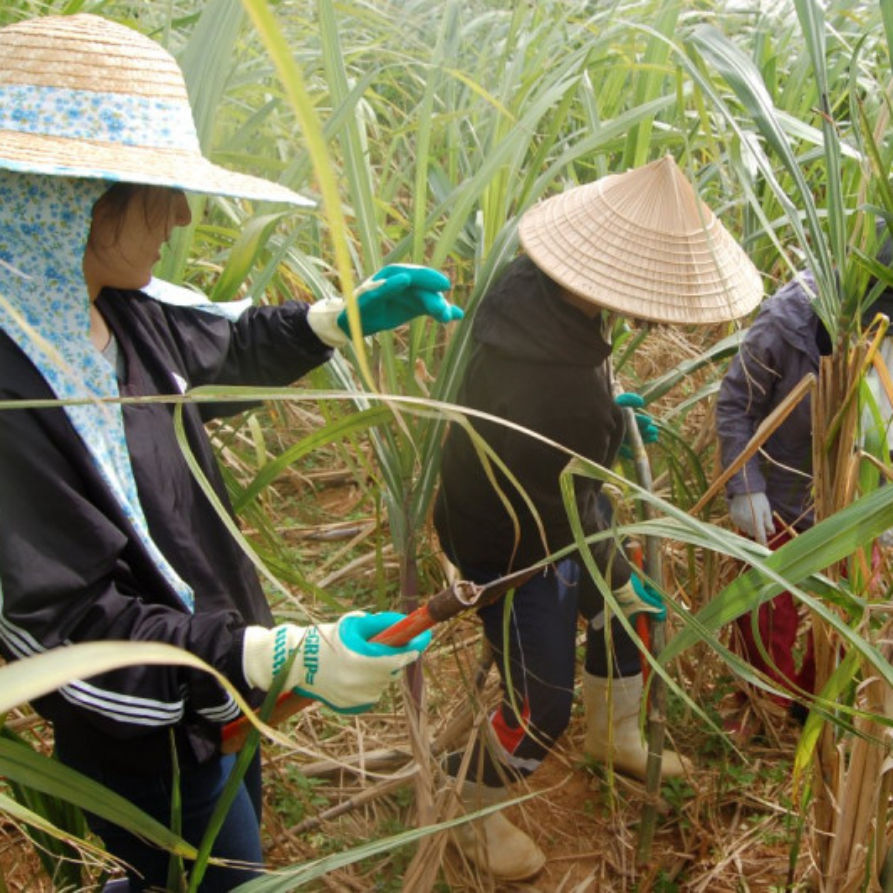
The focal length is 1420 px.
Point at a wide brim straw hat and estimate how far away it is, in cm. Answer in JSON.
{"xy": [643, 249], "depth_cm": 238.9}
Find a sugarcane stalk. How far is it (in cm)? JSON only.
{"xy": [652, 647], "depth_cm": 274.3}
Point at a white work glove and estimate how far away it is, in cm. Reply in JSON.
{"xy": [329, 658], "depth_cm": 187.9}
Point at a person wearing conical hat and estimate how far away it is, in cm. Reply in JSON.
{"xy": [519, 479], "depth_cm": 258.1}
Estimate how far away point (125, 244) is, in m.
1.848
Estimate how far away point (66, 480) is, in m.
1.791
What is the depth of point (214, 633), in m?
1.858
